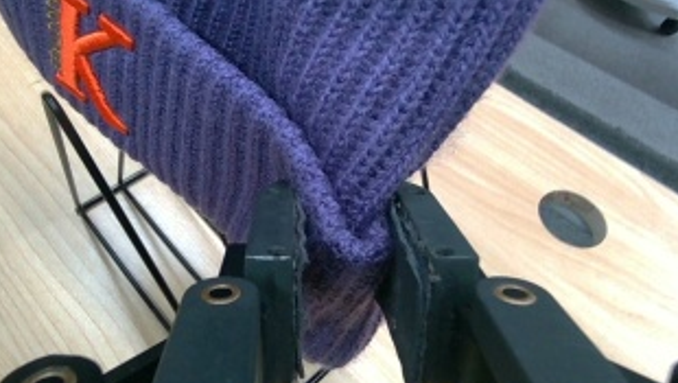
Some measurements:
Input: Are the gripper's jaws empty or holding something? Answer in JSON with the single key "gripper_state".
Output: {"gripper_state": "holding something"}
Input: Do you think the spot at (x=545, y=40) or the spot at (x=569, y=213) is closer to the camera?
Output: the spot at (x=569, y=213)
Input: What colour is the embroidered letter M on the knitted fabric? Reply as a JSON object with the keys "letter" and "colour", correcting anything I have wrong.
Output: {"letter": "K, not M", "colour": "orange-red"}
Input: Hey, which is nearer the camera, the spot at (x=359, y=106) or the spot at (x=567, y=73)?
Output: the spot at (x=359, y=106)
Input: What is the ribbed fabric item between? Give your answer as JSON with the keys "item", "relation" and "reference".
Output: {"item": "ribbed fabric item", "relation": "between", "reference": "the two dark gripper jaws"}
Input: Which is the closer of the two, the small round grey disc at (x=571, y=217) or the spot at (x=320, y=184)?
Output: the spot at (x=320, y=184)
